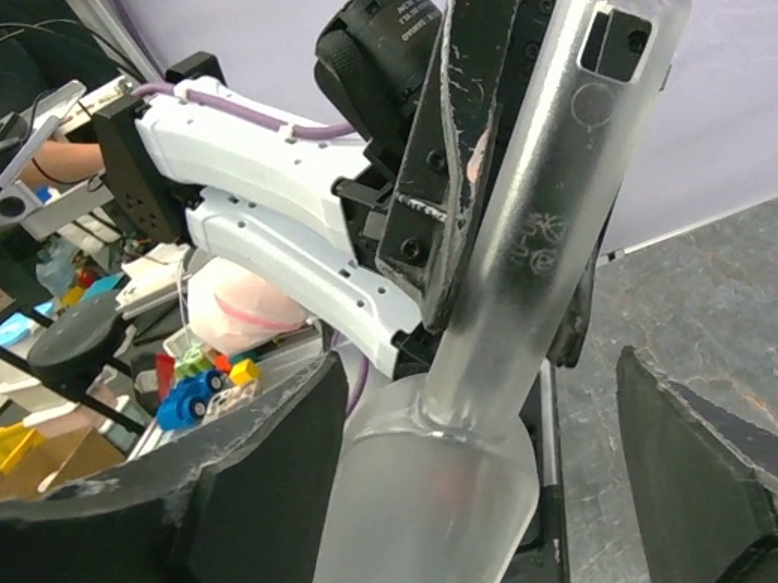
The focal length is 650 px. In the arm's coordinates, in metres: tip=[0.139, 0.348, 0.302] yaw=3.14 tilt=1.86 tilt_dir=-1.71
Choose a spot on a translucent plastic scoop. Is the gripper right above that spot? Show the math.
Translucent plastic scoop: pixel (435, 493)
Spot straight below the gripper: (480, 365)
Offset right in the image: about -0.026 m
Offset up in the image: about -0.006 m
Image right, in the arm's axes = (cos(yaw), sin(yaw)) = (cos(3.14), sin(3.14)) = (-1.000, 0.002)
Image up, in the arm's axes = (-sin(yaw), cos(yaw)) = (-0.002, -1.000)
Move = offset right * image right + offset up * image up = -0.026 * (-1.000, 0.002) + (-0.006) * (-0.002, -1.000) = (0.026, 0.006) m
New position = tip + move = (0.139, 0.348) + (0.026, 0.006) = (0.165, 0.354) m
Length of the move = sqrt(0.026^2 + 0.006^2) = 0.027 m
Lined up (within 0.02 m)? 0.027 >= 0.02, so no
